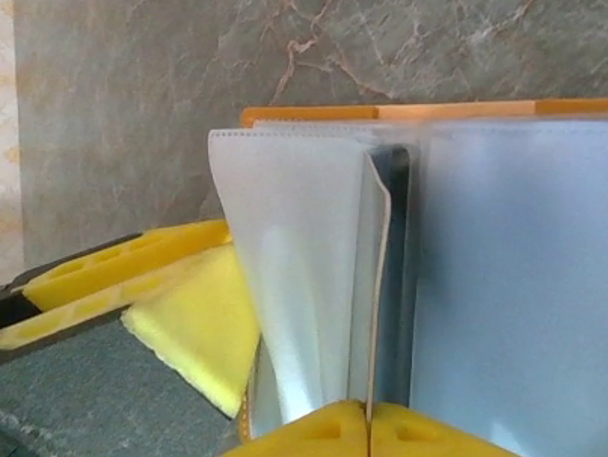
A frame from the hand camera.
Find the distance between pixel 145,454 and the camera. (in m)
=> 0.136
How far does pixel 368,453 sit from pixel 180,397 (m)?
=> 0.071
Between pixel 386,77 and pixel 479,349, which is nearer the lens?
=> pixel 479,349
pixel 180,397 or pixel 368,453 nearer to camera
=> pixel 368,453
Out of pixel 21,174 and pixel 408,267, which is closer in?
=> pixel 408,267
